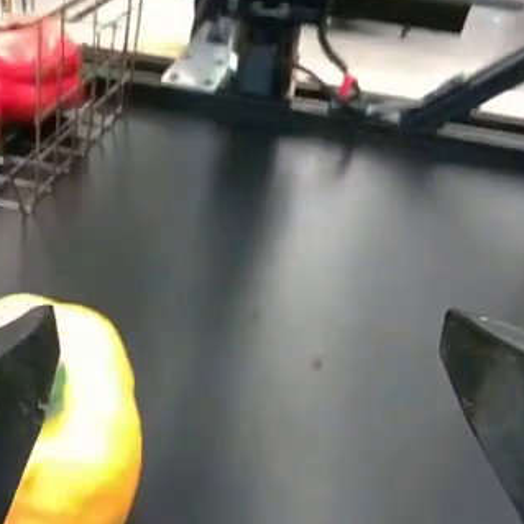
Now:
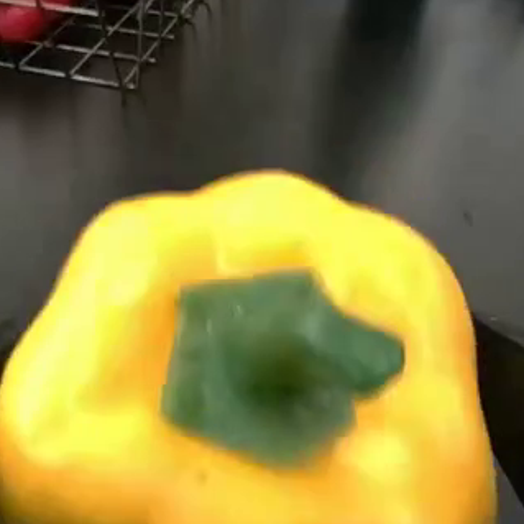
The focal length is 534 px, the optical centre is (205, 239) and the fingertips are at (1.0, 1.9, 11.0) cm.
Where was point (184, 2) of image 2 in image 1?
[82, 142]
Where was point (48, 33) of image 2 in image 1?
out of view
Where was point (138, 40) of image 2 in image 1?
[36, 175]
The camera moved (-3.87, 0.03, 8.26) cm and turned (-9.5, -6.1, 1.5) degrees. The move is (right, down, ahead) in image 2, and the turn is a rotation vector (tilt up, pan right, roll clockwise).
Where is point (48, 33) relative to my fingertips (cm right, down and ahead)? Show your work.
Match in image 1: out of view, so can't triangulate
Depth by eye ≈ 27.7 cm
Right of the camera = (x - centre x) × depth / focal length = (48 - 205) × 27.7 / 534 = -8.1 cm
Down from the camera = (y - centre y) × depth / focal length = (33 - 239) × 27.7 / 534 = -10.7 cm
Offset = (right, down, depth) - fingertips = (-8.1, -10.7, 27.7) - (1.0, 1.9, 11.0) = (-9.1, -12.6, 16.7) cm
Would the fingertips close on that exact spot? no
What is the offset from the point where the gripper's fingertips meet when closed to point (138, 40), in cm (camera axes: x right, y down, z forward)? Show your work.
Match in image 1: (36, 175)
Lens distortion: small
With the camera's turn undone = (36, 175) rotated by (9.5, 6.1, -1.5) degrees = (90, 89)
Shift in y = 89 - 40 = 49 px
Pixels from centre = 89 - 239 = -150 px
Depth = (focal length × move down - pixels from centre × move ahead) / shift = (534 × 0.03 - (-150) × 8.26) / 49 = (16.02 - (-1239)) / 49 = 1255.02 / 49 = 25.6 cm
Right of the camera = (x - centre x) × depth / focal length = (138 - 205) × 25.6 / 534 = -3.2 cm
Down from the camera = (y - centre y) × depth / focal length = (40 - 239) × 25.6 / 534 = -9.5 cm
Offset = (right, down, depth) - fingertips = (-3.2, -9.5, 25.6) - (1.0, 1.9, 11.0) = (-4.2, -11.4, 14.6) cm
Would the fingertips close on that exact spot? no
